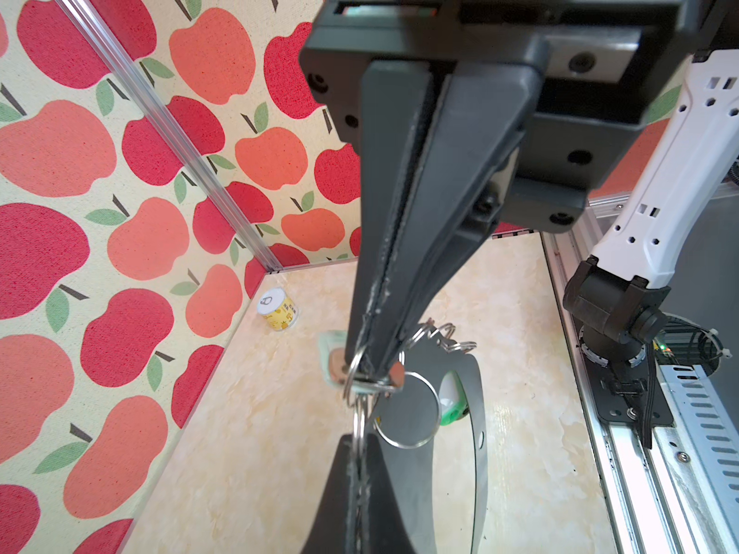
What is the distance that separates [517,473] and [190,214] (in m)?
0.81

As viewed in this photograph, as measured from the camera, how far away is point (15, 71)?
0.48 metres

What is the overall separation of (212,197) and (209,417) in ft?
1.65

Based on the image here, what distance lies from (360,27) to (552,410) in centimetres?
47.3

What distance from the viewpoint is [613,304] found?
0.35m

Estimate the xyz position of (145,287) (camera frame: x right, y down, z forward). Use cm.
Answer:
(-47.6, 2.0, 63.6)

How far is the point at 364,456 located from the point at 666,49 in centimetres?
11.6

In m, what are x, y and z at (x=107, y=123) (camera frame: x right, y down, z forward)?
(-0.528, -0.288, 0.594)

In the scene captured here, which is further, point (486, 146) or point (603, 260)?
point (603, 260)

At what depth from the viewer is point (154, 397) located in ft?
2.05

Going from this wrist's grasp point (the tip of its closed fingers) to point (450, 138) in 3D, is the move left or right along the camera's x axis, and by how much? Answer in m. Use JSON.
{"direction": "right", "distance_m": 0.025}

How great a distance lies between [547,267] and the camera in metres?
0.57

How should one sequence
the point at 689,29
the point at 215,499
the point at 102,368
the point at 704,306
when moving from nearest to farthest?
the point at 689,29 < the point at 704,306 < the point at 215,499 < the point at 102,368

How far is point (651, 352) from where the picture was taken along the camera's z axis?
401 mm

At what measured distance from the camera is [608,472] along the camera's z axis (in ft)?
1.20

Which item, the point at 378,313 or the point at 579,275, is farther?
the point at 579,275

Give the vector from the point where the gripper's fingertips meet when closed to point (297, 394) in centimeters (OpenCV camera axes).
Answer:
(-13.4, 15.9, 49.3)

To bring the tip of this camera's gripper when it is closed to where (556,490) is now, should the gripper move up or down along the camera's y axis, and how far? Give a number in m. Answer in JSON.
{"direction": "down", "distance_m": 0.180}

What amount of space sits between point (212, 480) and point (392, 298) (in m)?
0.62

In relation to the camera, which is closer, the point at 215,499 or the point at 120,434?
the point at 215,499

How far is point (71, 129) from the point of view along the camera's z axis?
0.54 metres

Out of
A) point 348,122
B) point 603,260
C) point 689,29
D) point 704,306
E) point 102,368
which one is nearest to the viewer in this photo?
point 689,29

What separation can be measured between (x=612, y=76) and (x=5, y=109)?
78.0 centimetres

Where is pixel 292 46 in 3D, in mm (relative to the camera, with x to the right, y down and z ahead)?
(-138, -383, 538)

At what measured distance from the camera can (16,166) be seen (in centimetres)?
47.3

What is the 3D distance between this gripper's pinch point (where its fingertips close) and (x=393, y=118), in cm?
9.1

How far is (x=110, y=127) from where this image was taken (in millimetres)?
598
